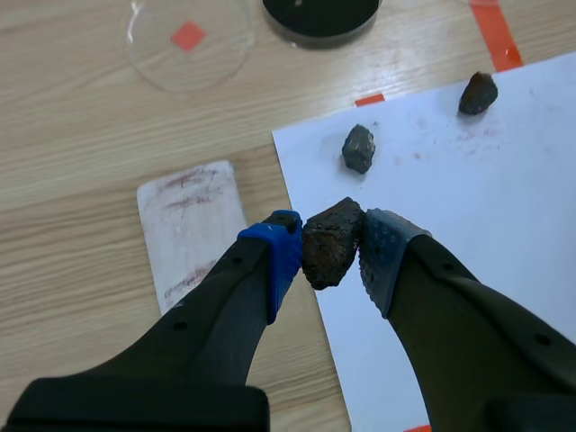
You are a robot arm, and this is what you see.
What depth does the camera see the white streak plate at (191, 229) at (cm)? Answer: Looks like 21.2 cm.
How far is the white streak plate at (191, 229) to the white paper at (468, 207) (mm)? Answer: Around 173 mm, point to point.
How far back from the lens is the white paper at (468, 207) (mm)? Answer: Its depth is about 223 mm.
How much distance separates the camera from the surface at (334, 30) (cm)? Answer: I'd estimate 24.2 cm.
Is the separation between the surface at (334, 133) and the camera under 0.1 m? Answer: no
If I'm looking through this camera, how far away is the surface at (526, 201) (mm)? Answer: Looks like 224 mm.
